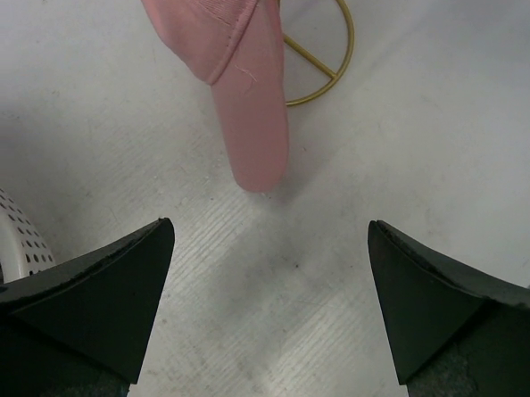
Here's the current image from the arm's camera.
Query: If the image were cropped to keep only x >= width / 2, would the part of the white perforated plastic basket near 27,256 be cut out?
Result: Yes.
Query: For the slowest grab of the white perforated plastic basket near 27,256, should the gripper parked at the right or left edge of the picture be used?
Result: Right.
